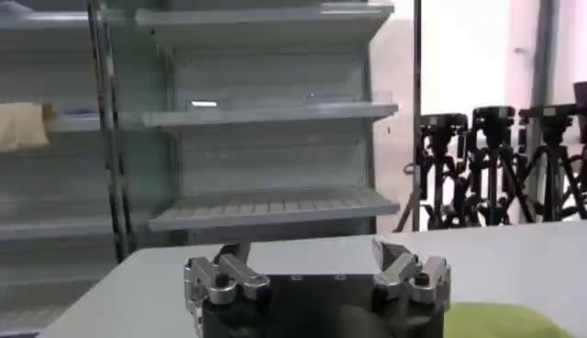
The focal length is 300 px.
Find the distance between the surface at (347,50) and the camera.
140.8 cm

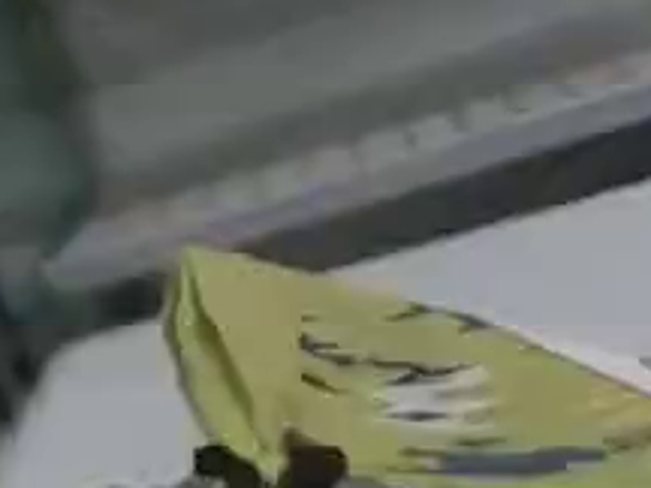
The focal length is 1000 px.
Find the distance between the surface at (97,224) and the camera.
116.8 cm

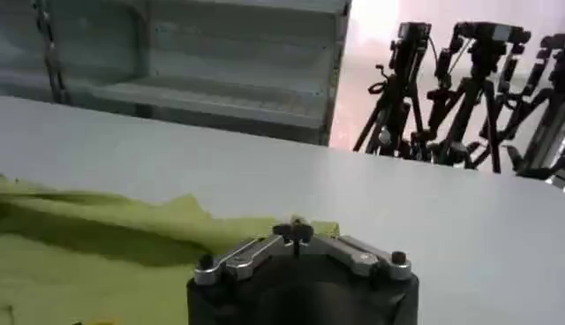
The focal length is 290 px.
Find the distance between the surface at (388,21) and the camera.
123.1 cm

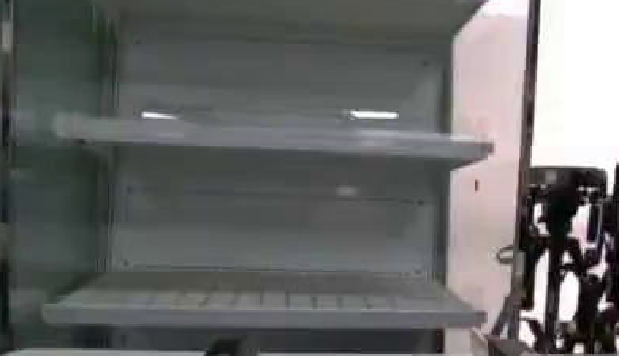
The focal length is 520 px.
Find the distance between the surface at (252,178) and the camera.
140.9 cm

